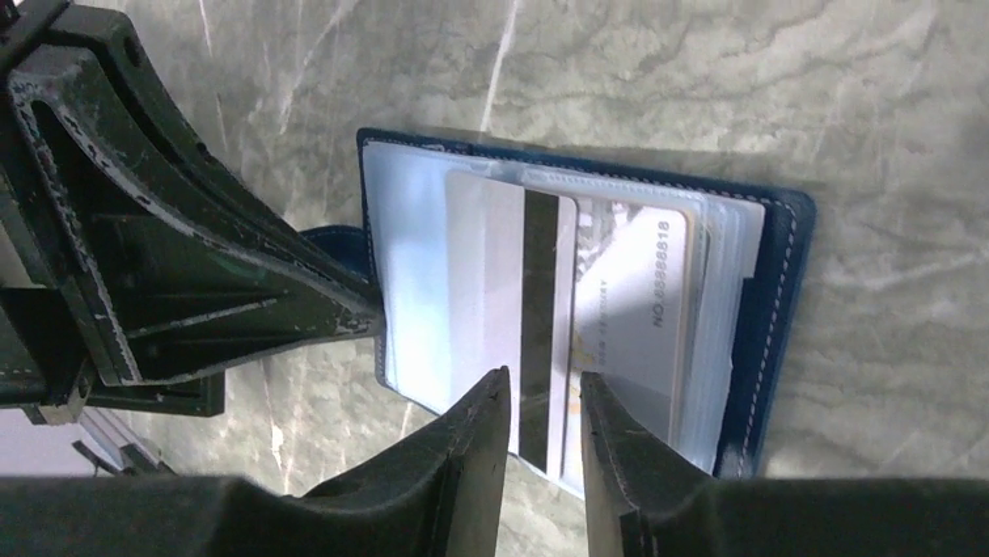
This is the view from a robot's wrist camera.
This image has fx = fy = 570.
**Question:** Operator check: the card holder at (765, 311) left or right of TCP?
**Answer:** Going by the photo, right.

